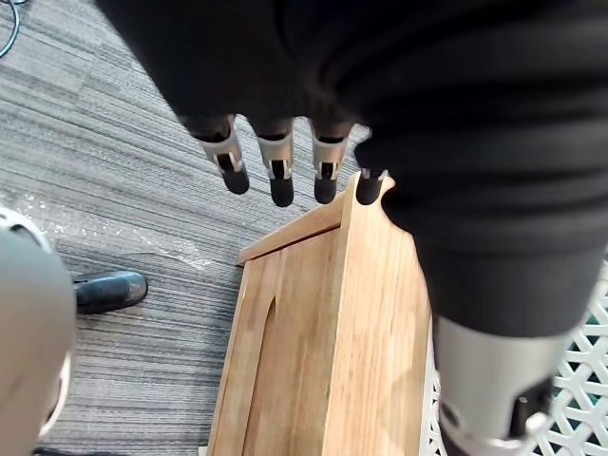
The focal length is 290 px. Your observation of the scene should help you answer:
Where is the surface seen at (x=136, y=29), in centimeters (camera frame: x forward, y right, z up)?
(6.1, -3.8, 4.5)

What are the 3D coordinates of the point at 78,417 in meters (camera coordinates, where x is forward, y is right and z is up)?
(0.508, -0.415, -0.316)

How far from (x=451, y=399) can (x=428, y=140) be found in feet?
0.23

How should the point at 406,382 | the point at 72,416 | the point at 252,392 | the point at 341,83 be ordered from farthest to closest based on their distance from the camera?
the point at 72,416 → the point at 252,392 → the point at 406,382 → the point at 341,83

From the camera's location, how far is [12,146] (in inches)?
20.23

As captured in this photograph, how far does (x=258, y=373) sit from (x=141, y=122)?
567 millimetres

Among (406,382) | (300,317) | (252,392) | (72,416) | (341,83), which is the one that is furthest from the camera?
(72,416)

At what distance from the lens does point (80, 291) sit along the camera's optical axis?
1.588 feet

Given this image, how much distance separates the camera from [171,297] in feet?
1.95

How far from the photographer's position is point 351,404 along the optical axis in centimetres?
22.1

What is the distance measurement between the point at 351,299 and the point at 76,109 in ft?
2.20

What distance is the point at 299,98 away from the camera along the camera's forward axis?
0.08 meters

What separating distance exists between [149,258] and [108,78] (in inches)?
15.27

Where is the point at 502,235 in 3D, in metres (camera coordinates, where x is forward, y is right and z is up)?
(0.052, 0.034, 0.001)

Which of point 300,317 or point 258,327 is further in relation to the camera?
point 258,327

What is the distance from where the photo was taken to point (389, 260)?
24.7 cm

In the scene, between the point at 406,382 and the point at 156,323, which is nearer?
the point at 406,382

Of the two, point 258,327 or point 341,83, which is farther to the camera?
point 258,327

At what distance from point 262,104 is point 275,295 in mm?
338

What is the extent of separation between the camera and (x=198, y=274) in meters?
0.62

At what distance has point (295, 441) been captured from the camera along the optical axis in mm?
258

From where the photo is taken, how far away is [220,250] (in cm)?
64.6

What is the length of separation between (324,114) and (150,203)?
61.8cm
